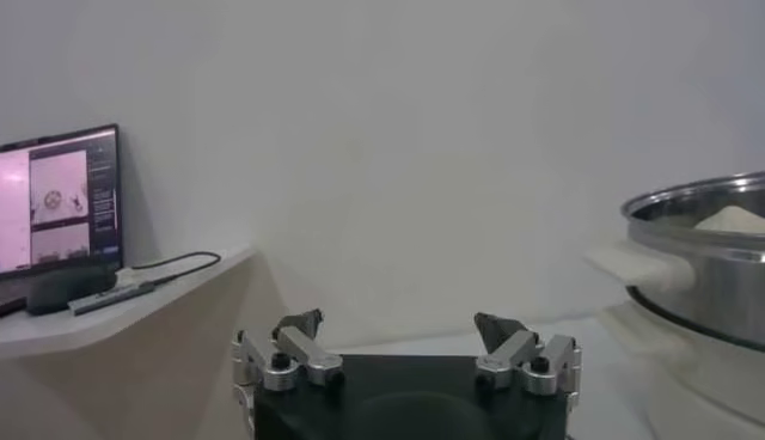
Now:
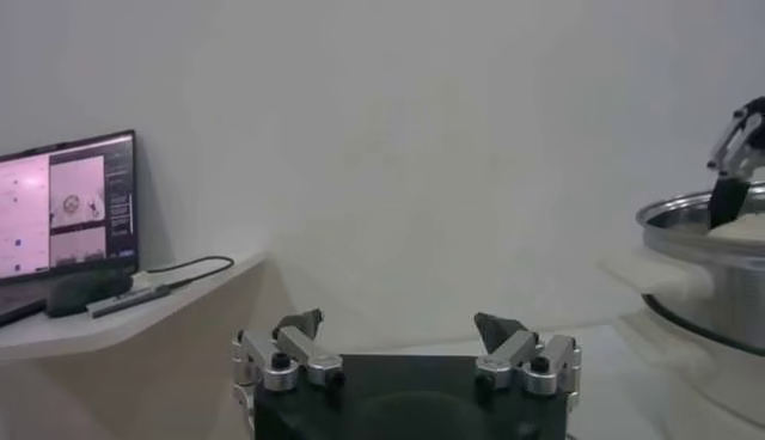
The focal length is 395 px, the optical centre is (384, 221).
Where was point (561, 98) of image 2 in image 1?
[548, 92]
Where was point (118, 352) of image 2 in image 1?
[104, 350]
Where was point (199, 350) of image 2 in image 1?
[186, 347]
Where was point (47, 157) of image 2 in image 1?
[27, 152]
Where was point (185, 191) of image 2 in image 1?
[171, 187]
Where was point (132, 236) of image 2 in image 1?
[116, 232]
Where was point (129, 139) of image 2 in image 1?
[112, 133]
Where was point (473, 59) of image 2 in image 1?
[461, 53]
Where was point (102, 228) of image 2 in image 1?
[85, 225]
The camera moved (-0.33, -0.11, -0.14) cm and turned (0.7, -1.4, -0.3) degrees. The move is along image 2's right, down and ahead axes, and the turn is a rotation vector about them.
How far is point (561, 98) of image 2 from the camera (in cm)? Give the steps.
Match in image 1: (548, 92)
Lens distortion: small
Without the rotation = (548, 92) rotated by (-0.7, 1.4, 0.3) degrees = (559, 97)
Parallax in x = 559 - 561 = -2 px, too small to triangulate
Depth by eye ~ 59.9 cm
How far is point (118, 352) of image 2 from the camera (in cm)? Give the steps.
Match in image 1: (104, 350)
Lens distortion: small
Without the rotation = (104, 350) rotated by (-0.7, 1.4, 0.3) degrees = (117, 352)
Parallax in x = 117 - 118 = -1 px, too small to triangulate
Depth by eye ~ 77.8 cm
